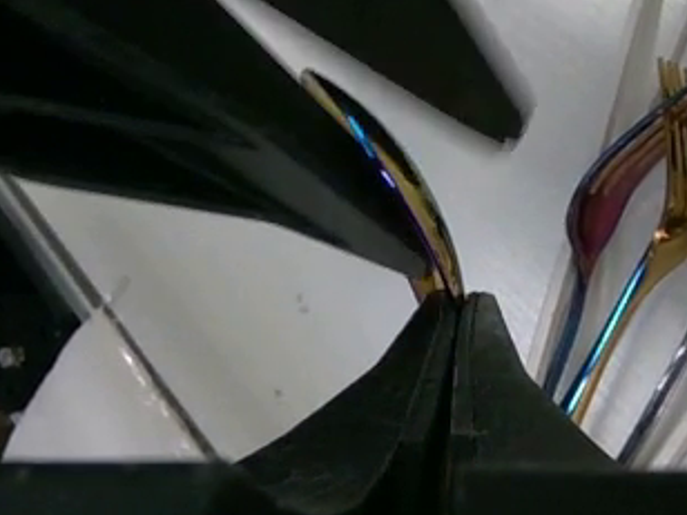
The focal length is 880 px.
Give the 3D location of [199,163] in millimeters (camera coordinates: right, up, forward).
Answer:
(-22, 15, 145)

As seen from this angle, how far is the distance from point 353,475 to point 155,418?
14.41 inches

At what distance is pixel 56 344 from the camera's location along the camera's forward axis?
466mm

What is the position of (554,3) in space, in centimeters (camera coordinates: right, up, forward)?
(7.4, 9.0, 29.7)

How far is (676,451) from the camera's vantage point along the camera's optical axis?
27.6 centimetres

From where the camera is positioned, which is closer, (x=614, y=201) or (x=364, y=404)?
(x=364, y=404)

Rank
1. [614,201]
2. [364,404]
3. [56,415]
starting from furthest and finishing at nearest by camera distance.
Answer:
[56,415] > [614,201] > [364,404]

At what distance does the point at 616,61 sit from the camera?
28.4 cm

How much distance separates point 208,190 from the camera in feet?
0.49

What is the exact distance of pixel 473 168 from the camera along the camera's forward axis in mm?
320

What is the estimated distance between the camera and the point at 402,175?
134 mm

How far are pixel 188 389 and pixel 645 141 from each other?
0.24 meters

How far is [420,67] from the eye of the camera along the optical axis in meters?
0.14

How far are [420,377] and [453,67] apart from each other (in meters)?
0.06

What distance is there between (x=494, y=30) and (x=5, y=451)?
347 mm

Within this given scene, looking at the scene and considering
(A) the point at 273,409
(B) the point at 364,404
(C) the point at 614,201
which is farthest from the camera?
(A) the point at 273,409

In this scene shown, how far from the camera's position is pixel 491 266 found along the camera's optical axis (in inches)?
12.47

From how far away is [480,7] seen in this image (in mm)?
316

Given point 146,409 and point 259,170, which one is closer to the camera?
point 259,170

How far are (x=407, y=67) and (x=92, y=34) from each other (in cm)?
5.5

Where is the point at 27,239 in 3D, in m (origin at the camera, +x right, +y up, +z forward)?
(-0.159, 0.010, 0.480)

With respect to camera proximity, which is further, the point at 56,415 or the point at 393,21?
the point at 56,415

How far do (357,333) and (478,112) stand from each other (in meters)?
0.22
